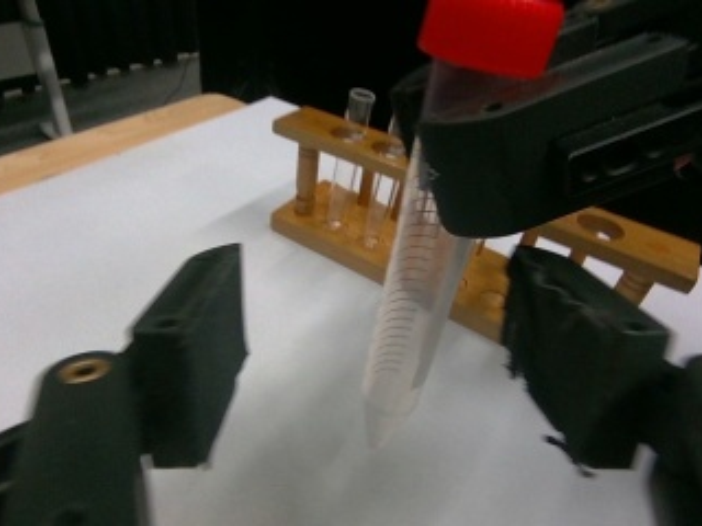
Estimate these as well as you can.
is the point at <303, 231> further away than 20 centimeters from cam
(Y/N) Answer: Y
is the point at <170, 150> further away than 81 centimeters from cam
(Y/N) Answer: N
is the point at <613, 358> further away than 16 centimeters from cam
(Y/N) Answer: N
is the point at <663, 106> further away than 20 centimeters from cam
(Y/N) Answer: N
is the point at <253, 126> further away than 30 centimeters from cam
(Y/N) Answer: Y
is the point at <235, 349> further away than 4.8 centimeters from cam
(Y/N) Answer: Y
